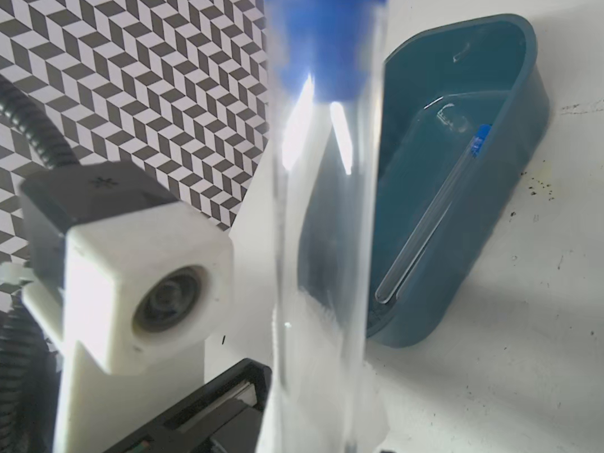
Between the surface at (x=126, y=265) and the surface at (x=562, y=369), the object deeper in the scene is the surface at (x=562, y=369).
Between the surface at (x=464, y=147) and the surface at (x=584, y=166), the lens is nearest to the surface at (x=584, y=166).
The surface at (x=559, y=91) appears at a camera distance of 29.2 cm.
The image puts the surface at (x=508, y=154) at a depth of 26.0 cm.
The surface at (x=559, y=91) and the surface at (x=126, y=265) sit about 33.2 cm from each other.
